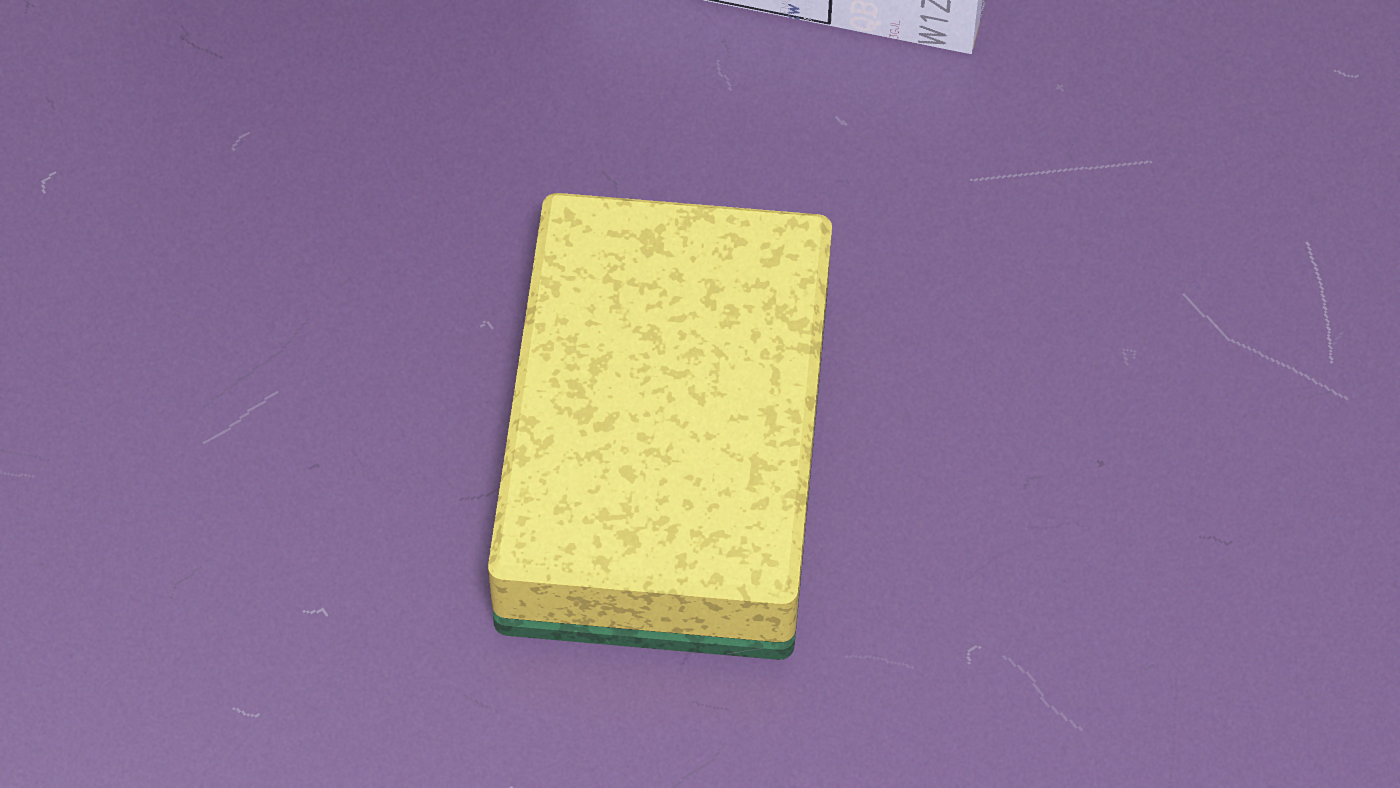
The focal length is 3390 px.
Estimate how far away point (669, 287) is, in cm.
65.6
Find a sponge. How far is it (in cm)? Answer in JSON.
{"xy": [662, 427], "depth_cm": 63.9}
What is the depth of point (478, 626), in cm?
64.4
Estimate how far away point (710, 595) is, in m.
0.621
